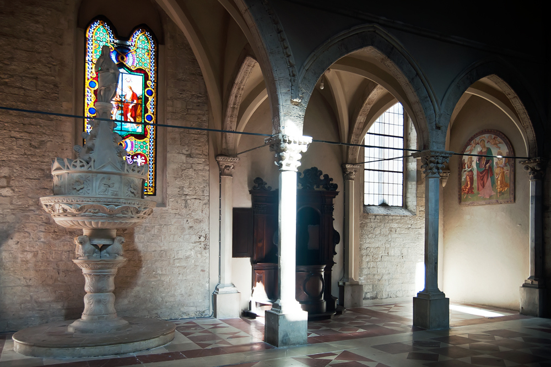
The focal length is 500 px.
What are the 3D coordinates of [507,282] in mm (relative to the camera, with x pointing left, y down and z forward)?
(-4689, 2003, 10180)

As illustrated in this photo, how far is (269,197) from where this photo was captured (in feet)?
30.0

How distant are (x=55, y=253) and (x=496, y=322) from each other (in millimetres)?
7265

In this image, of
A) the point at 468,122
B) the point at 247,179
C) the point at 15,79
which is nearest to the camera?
the point at 15,79

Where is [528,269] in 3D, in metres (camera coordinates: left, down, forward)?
(-4.91, 1.67, 9.77)

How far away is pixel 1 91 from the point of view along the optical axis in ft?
24.0

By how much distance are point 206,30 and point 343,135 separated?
12.1 ft

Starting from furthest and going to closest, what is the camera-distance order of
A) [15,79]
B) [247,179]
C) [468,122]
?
1. [468,122]
2. [247,179]
3. [15,79]

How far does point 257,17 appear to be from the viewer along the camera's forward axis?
646 centimetres

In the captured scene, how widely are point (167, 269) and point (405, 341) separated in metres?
3.96

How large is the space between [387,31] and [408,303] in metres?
6.00

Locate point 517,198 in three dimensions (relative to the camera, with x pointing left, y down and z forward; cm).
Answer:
(-485, 30, 1009)

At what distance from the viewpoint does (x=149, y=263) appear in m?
8.27

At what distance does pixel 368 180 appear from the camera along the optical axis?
36.8 feet

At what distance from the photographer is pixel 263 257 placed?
9.04 meters

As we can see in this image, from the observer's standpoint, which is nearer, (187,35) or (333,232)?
(187,35)

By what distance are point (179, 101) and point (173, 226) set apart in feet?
7.08

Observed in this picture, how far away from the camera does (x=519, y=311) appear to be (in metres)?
9.53

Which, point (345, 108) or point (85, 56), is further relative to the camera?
point (345, 108)

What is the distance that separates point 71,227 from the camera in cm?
623

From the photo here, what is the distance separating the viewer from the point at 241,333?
7320 mm

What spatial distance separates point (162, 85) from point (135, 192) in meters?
2.99

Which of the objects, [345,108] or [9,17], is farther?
[345,108]
